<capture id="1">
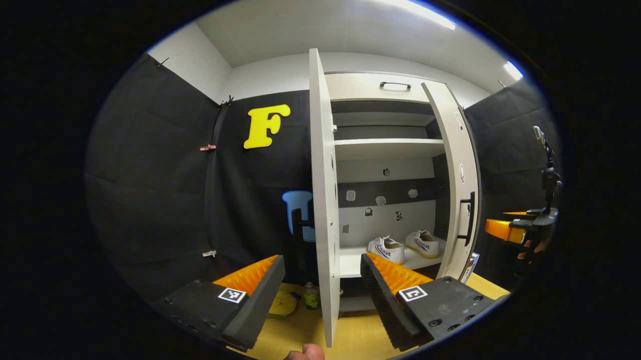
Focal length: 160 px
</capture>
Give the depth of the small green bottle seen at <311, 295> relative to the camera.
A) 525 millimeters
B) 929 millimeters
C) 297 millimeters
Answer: A
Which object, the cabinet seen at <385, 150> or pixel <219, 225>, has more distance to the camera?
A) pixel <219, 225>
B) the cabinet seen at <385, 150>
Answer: A
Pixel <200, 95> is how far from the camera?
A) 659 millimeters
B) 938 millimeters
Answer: A
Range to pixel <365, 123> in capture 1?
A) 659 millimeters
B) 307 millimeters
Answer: A
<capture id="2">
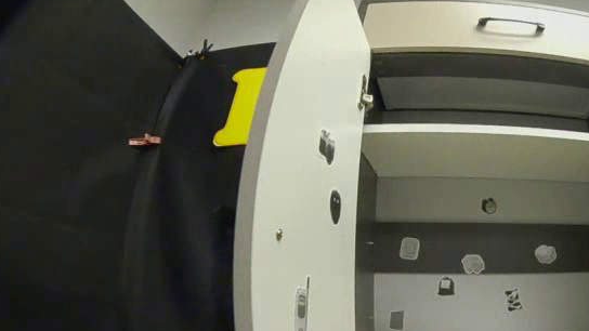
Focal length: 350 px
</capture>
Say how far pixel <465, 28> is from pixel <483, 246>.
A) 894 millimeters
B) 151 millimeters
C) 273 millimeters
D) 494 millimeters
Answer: D
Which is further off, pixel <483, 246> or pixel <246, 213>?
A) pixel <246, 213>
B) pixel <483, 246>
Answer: B
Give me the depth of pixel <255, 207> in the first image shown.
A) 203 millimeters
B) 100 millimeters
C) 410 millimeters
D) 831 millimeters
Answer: D
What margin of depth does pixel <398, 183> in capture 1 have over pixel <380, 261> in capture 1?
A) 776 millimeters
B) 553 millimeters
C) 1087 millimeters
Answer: B
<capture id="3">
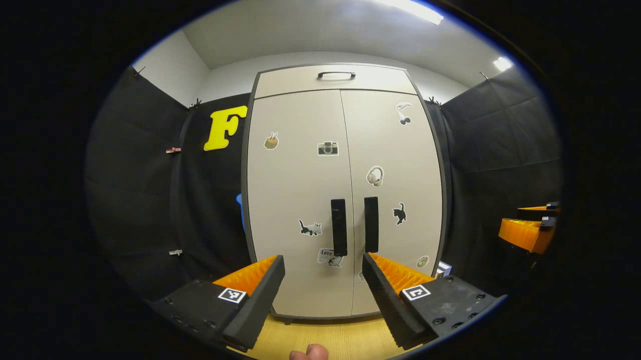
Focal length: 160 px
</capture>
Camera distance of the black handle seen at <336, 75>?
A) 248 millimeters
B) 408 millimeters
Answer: B
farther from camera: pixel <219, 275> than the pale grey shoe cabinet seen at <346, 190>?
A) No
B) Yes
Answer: B
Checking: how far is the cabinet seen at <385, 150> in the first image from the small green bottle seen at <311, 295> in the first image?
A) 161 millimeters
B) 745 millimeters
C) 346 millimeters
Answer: B
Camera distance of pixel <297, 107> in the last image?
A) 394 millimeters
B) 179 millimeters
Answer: A
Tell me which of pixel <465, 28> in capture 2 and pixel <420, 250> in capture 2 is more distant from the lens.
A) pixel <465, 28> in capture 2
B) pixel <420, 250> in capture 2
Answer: B
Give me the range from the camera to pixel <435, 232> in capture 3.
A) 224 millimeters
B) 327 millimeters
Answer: B
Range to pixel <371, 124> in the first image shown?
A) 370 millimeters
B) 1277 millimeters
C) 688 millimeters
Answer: C
